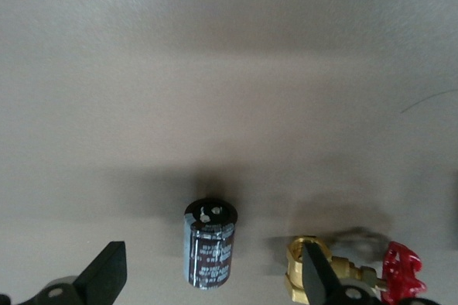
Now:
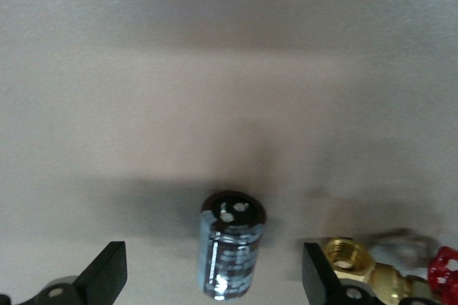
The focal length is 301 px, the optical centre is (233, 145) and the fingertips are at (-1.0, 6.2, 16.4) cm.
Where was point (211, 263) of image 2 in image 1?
[193, 257]
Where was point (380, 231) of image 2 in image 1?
[338, 230]
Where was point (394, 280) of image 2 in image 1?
[347, 270]
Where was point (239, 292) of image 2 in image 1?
[218, 281]
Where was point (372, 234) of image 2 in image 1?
[332, 232]
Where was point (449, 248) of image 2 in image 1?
[395, 243]
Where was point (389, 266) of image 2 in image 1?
[345, 259]
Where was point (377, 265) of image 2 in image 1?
[334, 258]
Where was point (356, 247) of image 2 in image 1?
[317, 243]
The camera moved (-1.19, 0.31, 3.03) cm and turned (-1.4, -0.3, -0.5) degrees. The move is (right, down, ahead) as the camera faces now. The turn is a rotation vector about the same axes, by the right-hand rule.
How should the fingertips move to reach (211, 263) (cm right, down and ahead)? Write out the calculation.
Same point in image 1: (193, 257)
Lens distortion: small
With the camera's turn undone = (193, 257) rotated by (1.4, 0.3, 0.5) degrees = (194, 248)
Parallax in x = 194 - 211 = -17 px
Pixels from centre = 194 - 233 = -39 px
Depth = (focal length * move right - pixels from centre * move ahead) / parallax = (301 * (-1.19) - (-39) * 3.03) / (-17) = (-358.19 - (-118.17)) / (-17) = -240.02 / (-17) = 14.1 cm
Right of the camera = (x - centre x) * depth / focal length = (211 - 233) * 14.1 / 301 = -1.0 cm
Down from the camera = (y - centre y) * depth / focal length = (263 - 145) * 14.1 / 301 = 5.5 cm
From the fingertips = (right, down, depth) - fingertips = (-1.0, 5.5, 14.1) - (-1.0, 6.2, 16.4) = (0.0, -0.7, -2.3) cm
Would closing now pinch that exact spot? yes
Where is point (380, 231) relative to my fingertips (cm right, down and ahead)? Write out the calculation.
Same point in image 1: (338, 230)
Lens distortion: small
With the camera's turn undone = (338, 230) rotated by (1.4, 0.3, 0.5) degrees = (338, 223)
Parallax in x = 338 - 380 = -42 px
Pixels from centre = 338 - 233 = 105 px
Depth = (focal length * move right - pixels from centre * move ahead) / parallax = (301 * (-1.19) - 105 * 3.03) / (-42) = (-358.19 - 318.15) / (-42) = -676.34 / (-42) = 16.1 cm
Right of the camera ~ 8.0 cm
Down from the camera ~ 4.7 cm
From the fingertips = (right, down, depth) - fingertips = (8.0, 4.7, 16.1) - (-1.0, 6.2, 16.4) = (9.0, -1.5, -0.3) cm
Would closing now pinch that exact spot? no
